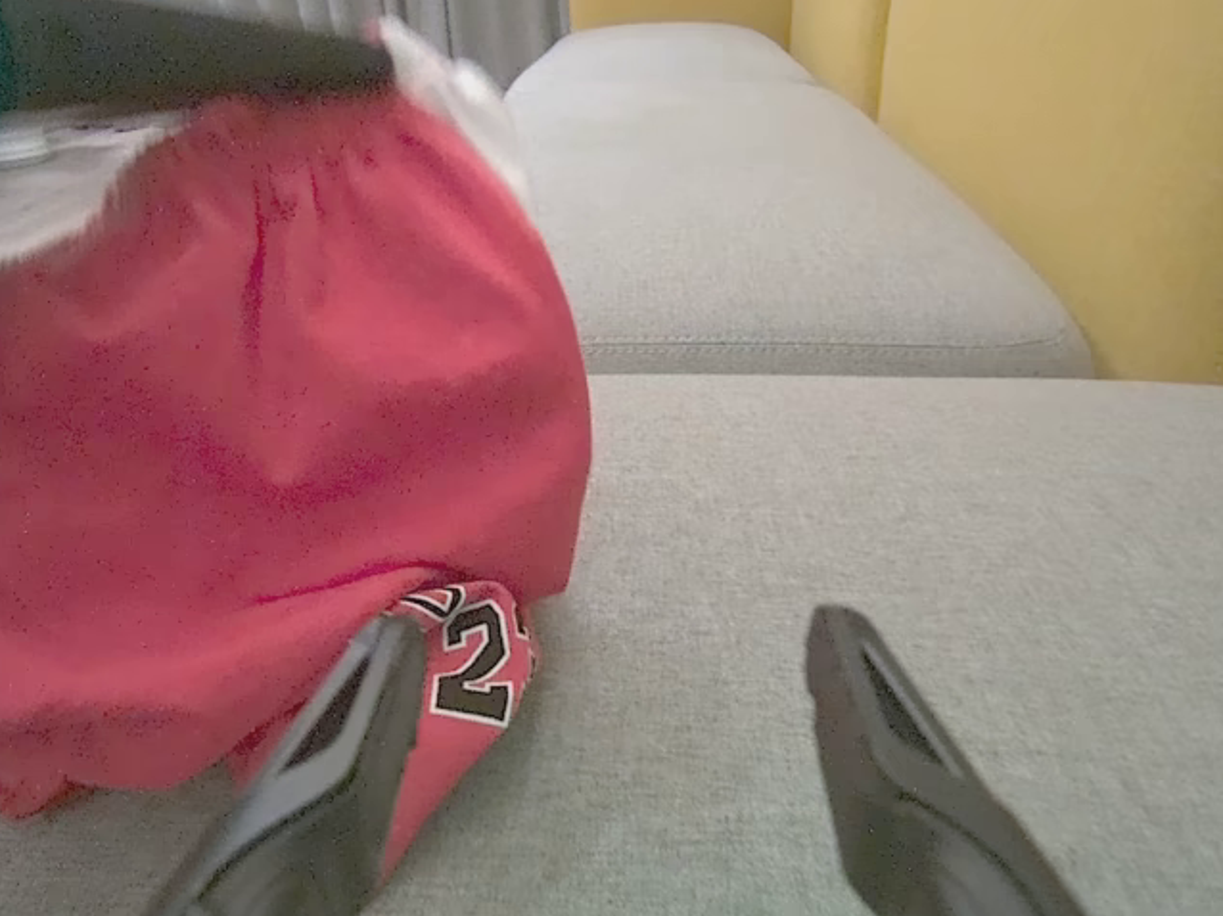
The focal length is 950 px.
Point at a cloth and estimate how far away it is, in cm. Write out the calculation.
Position in the image: (181, 508)
Edge pixels: (137, 789), (228, 96)
Apparent size = √((228 − 137)² + (789 − 96)²) = 699 px
Physical size ≈ 14.3 cm
Distance from the camera = focal length × physical size / apparent size = 950 × 14.3 / 699 = 19.4 cm
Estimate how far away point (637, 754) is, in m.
0.224
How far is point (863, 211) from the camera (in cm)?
75.1
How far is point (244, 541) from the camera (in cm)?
19.7
